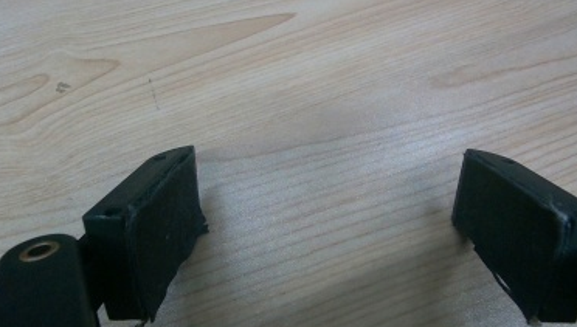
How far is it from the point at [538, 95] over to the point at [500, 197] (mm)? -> That's roughly 98 mm.
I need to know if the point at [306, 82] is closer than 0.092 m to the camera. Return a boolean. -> false
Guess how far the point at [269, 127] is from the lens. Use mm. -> Estimated at 146 mm.
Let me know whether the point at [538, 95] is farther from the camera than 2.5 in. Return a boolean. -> true
